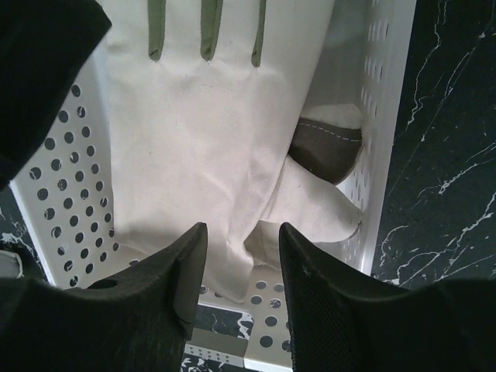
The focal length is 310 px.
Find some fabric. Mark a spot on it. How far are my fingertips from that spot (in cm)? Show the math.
Where the fingertips would meet: pixel (243, 229), depth ≈ 14.9 cm
Fabric: pixel (202, 129), depth ≈ 20.2 cm
Forward = object depth - fingertip depth = 20.2 - 14.9 = 5.3 cm
Right of the fingertips ≈ -2.8 cm
Down from the fingertips ≈ -5.9 cm
Distance = sqrt(forward^2 + right^2 + down^2) = sqrt(5.3^2 + (-2.8)^2 + (-5.9)^2) = 8.4 cm
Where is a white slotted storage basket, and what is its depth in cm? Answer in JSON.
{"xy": [63, 189], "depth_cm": 21.3}
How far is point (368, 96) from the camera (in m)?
0.15
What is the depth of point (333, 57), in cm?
18.1
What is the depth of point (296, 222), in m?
0.18
